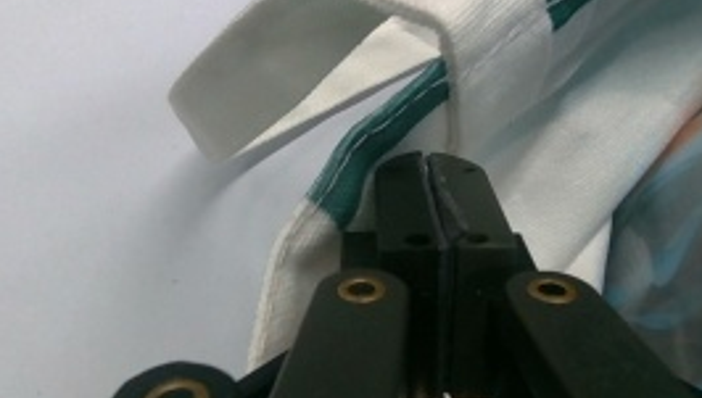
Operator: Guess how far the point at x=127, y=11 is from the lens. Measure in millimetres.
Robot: About 245 millimetres
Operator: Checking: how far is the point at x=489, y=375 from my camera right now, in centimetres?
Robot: About 8.6 centimetres
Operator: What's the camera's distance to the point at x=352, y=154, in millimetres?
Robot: About 112 millimetres
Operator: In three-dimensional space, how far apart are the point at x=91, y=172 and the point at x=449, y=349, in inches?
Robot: About 6.4 inches
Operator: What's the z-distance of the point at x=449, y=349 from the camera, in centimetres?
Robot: About 8.8 centimetres
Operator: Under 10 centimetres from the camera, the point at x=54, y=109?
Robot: No
